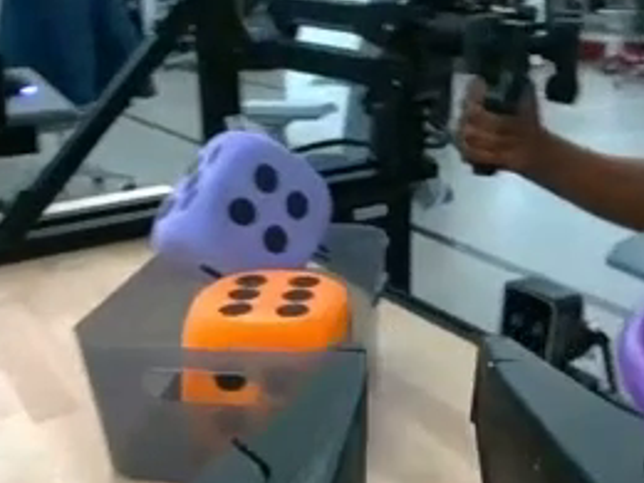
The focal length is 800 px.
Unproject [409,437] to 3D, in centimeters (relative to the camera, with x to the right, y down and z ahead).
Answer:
(4.9, 10.8, 44.2)

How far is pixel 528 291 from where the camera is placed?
19.57 inches

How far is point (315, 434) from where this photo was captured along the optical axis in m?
0.08

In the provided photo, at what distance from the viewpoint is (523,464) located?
0.08 meters

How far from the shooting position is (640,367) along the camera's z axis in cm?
22.5

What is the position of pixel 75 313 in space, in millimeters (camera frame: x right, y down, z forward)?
(-188, 55, 624)

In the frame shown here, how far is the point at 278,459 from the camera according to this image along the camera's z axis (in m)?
0.07

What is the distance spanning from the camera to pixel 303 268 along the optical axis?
0.47 metres

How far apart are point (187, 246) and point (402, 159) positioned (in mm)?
533

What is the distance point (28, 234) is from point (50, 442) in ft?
1.11

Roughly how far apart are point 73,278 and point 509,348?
638mm

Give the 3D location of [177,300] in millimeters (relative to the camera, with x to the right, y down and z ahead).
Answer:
(-86, 35, 484)

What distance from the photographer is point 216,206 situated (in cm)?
46.3

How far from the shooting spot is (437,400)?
0.48m

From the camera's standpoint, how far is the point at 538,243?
3009 millimetres
